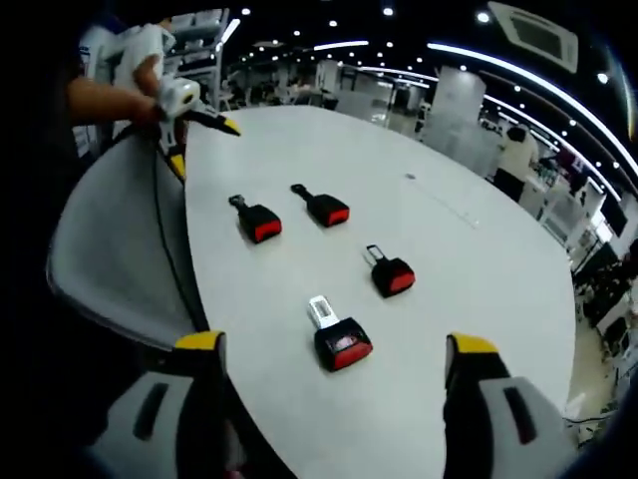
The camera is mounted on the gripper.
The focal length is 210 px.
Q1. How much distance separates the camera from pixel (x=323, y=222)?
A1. From the viewpoint of this photo, pixel (x=323, y=222) is 341mm away.

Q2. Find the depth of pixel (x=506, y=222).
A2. The camera sees pixel (x=506, y=222) at a depth of 489mm.

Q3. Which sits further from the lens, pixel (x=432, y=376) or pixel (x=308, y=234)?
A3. As for pixel (x=308, y=234) and pixel (x=432, y=376), the farther away is pixel (x=308, y=234).

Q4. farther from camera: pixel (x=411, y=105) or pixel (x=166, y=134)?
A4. Ranking pixel (x=411, y=105) and pixel (x=166, y=134) by depth, the farther comes out as pixel (x=411, y=105).

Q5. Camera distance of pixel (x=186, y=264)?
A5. Measured from the camera, pixel (x=186, y=264) is 276mm away.

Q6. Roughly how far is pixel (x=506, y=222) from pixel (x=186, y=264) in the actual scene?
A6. Straight-line distance, pixel (x=506, y=222) to pixel (x=186, y=264): 828mm.

